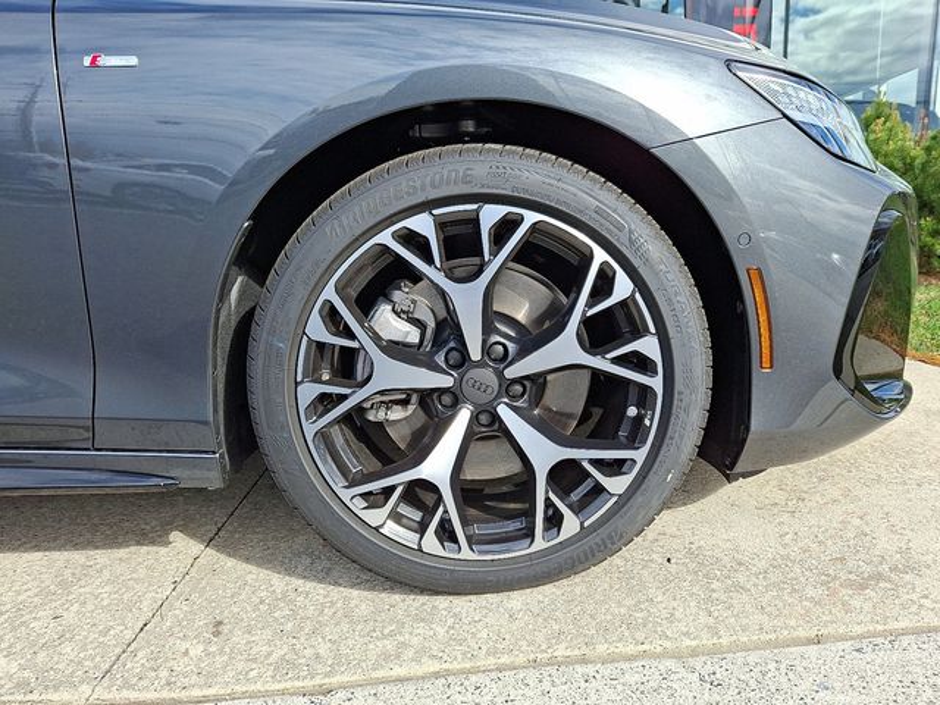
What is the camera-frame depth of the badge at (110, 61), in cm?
91.7
